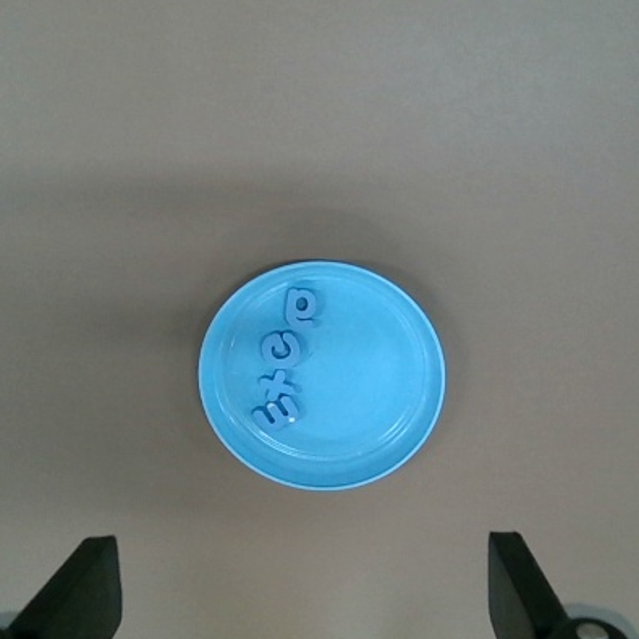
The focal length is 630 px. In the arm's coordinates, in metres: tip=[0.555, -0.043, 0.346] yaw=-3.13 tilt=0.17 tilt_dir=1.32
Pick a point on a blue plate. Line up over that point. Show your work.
Blue plate: at (321, 369)
Spot straight below the gripper: (344, 275)
Gap right in the picture ≈ -0.021 m
Gap up in the picture ≈ -0.083 m
Picture right, in the arm's axes = (cos(yaw), sin(yaw)) = (cos(-3.13), sin(-3.13)) = (-1.000, -0.012)
Picture up, in the arm's axes = (-sin(yaw), cos(yaw)) = (0.012, -1.000)
Move = gap right × picture right + gap up × picture up = -0.021 × (-1.000, -0.012) + (-0.083) × (0.012, -1.000) = (0.020, 0.083) m
Target = tip + move = (0.555, -0.043) + (0.020, 0.083) = (0.575, 0.040) m
Length of the move = √(0.020² + 0.083²) = 0.085 m
Already lined up (within 0.02 m)? 0.085 ≥ 0.02, so no
